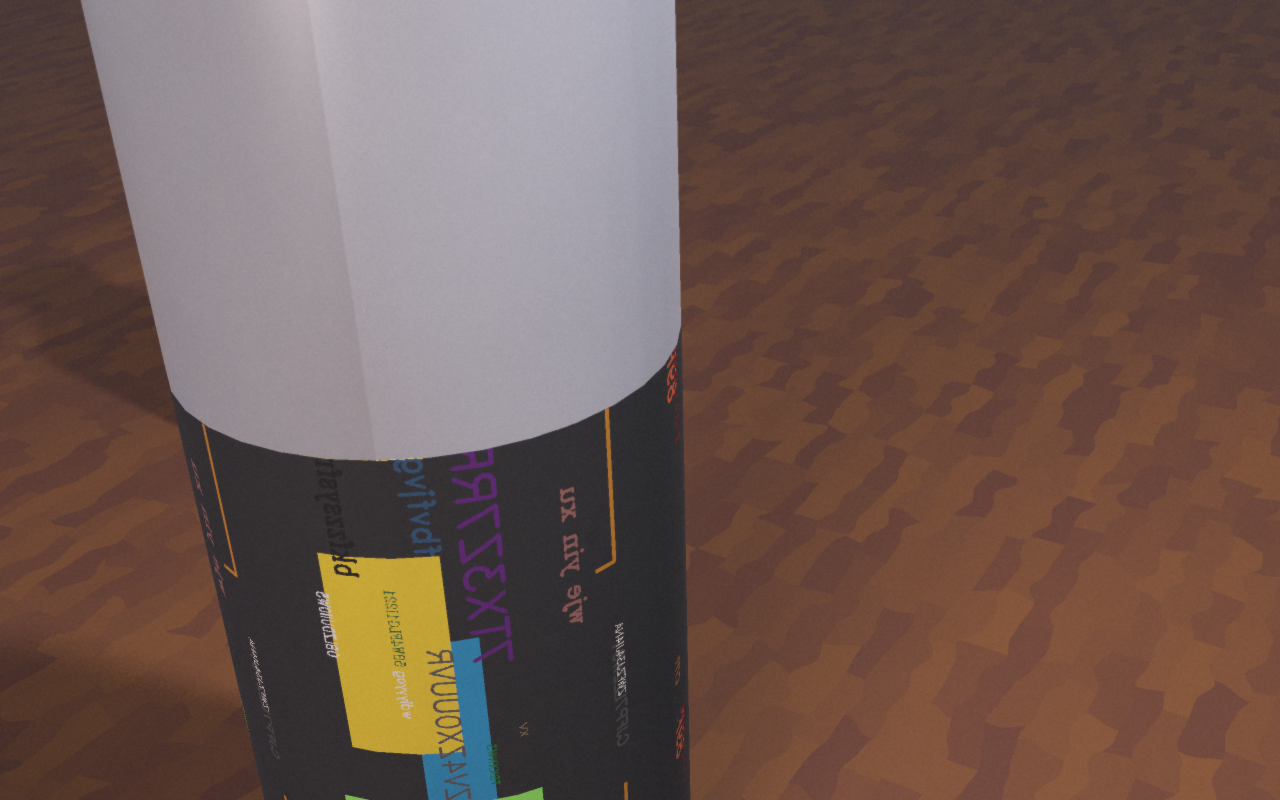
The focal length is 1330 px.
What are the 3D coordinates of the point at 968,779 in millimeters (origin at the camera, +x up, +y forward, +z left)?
(-98, 345, -85)

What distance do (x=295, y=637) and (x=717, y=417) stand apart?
1.021 ft

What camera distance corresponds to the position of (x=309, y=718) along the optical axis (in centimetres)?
22.5

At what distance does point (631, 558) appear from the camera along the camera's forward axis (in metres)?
0.223

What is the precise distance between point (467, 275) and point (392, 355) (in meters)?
0.016

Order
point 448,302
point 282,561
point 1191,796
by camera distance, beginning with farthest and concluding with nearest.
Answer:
1. point 1191,796
2. point 282,561
3. point 448,302

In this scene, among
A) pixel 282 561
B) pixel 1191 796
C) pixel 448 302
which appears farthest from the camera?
pixel 1191 796

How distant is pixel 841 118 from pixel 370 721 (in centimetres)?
68.4

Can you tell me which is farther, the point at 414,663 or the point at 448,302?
the point at 414,663

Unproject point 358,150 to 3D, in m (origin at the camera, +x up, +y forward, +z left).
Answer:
(0.032, 0.172, 0.036)

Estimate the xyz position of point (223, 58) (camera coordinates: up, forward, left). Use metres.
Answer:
(0.043, 0.168, 0.053)

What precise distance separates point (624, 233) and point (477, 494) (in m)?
0.045

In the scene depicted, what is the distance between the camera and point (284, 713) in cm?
22.9

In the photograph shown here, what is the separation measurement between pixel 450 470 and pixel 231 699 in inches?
8.60

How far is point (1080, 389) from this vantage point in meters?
0.524

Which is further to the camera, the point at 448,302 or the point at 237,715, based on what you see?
the point at 237,715

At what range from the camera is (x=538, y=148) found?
0.589ft

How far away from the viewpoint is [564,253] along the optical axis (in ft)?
0.619

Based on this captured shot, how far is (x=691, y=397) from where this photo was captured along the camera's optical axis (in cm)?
52.8

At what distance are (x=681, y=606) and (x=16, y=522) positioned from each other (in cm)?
31.2

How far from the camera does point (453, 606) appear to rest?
208 mm

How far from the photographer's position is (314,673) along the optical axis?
218mm

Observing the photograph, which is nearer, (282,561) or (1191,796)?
(282,561)
